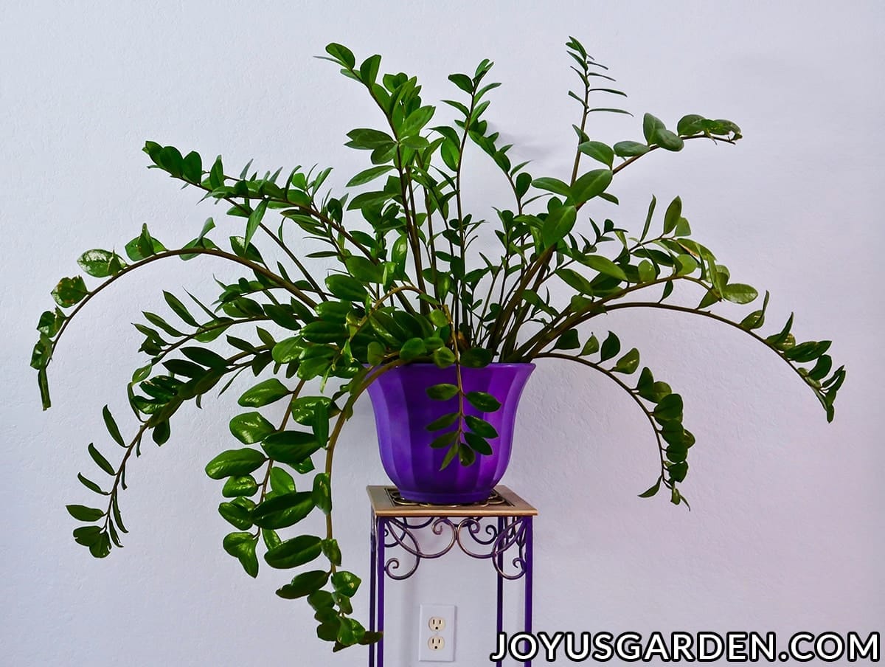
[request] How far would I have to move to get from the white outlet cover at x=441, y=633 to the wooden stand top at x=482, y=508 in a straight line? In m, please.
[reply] 0.434 m
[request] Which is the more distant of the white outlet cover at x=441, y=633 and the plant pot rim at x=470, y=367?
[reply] The white outlet cover
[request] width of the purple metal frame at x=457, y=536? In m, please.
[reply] 0.289 m
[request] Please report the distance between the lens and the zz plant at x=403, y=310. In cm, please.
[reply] 203.4 cm
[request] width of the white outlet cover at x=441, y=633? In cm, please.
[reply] 7.1 cm
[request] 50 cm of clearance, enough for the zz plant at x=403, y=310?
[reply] No
